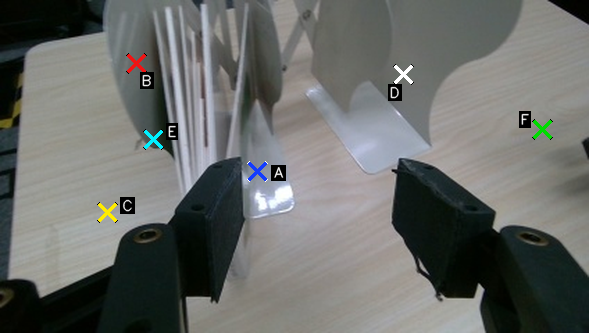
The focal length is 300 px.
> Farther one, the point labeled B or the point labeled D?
the point labeled D
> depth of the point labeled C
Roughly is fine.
~11 inches
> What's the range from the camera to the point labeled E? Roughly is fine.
~7 inches
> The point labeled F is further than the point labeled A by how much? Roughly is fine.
~2 inches
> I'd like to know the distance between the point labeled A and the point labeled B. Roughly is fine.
~6 inches
